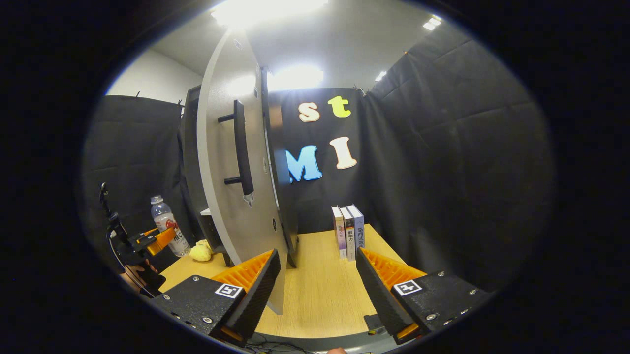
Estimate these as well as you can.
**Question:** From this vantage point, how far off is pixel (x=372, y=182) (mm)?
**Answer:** ~1184 millimeters.

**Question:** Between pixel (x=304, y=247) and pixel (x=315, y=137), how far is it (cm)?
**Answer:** ~92.1 centimeters.

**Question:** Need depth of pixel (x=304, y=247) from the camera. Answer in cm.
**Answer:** ~78.2 centimeters.

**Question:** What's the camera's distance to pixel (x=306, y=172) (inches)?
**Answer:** ~47.0 inches.

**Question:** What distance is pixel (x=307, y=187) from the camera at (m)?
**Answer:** ~1.186 meters.

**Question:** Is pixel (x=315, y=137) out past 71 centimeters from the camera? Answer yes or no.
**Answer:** Yes.

